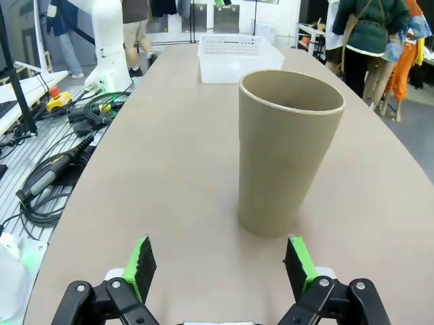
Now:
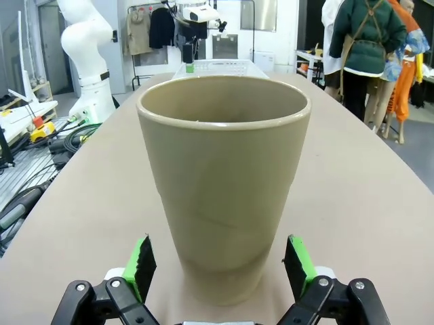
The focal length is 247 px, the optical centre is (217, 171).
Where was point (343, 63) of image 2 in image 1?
[345, 41]
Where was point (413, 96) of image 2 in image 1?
[413, 77]
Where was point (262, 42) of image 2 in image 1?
[264, 13]
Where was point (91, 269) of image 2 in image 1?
[156, 218]
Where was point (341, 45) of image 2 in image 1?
[344, 23]
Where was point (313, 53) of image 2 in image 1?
[315, 27]
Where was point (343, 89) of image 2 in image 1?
[344, 65]
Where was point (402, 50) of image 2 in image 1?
[404, 33]
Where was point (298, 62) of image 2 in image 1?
[300, 35]
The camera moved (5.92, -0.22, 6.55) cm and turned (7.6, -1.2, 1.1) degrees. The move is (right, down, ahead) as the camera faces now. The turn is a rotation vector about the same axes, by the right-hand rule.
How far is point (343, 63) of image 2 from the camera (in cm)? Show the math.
In image 1: (345, 41)
Lens distortion: too large to triangulate
Depth ≈ 158.1 cm
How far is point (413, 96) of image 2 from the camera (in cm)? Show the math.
In image 1: (413, 77)
Lens distortion: too large to triangulate
Depth ≈ 344.9 cm
